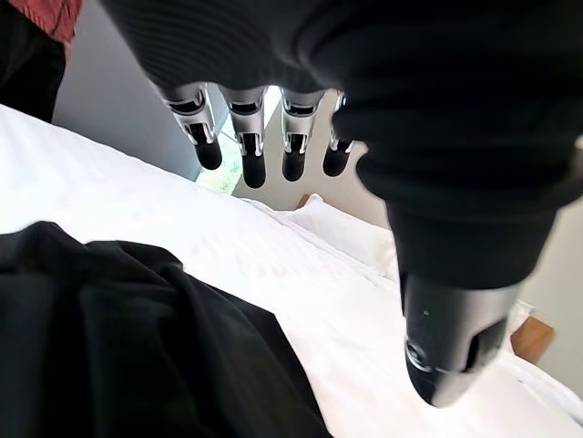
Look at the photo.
the spot at 391,185 range from camera	64 millimetres.
the spot at 31,381 range from camera	91 millimetres.
the spot at 158,33 range from camera	76 millimetres.
the spot at 25,362 range from camera	95 millimetres.
the spot at 516,247 range from camera	62 millimetres.
